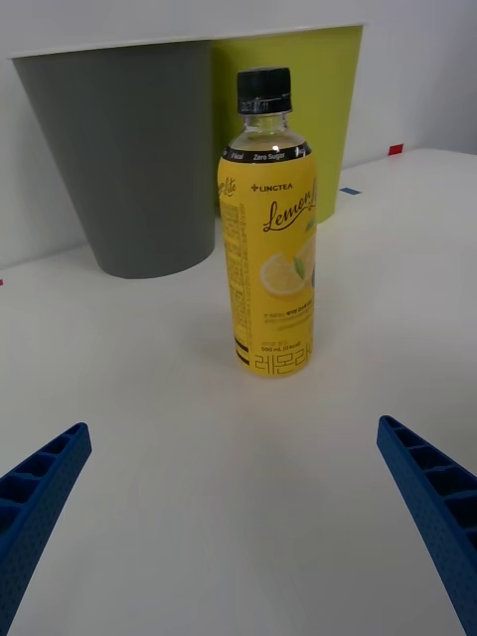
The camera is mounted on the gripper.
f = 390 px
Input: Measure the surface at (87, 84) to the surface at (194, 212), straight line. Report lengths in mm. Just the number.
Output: 159
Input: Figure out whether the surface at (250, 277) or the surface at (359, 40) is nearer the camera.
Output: surface at (250, 277)
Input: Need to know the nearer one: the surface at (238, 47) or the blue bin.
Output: not found
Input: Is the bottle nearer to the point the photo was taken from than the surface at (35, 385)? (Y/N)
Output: Y
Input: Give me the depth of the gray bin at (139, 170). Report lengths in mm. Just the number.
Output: 386
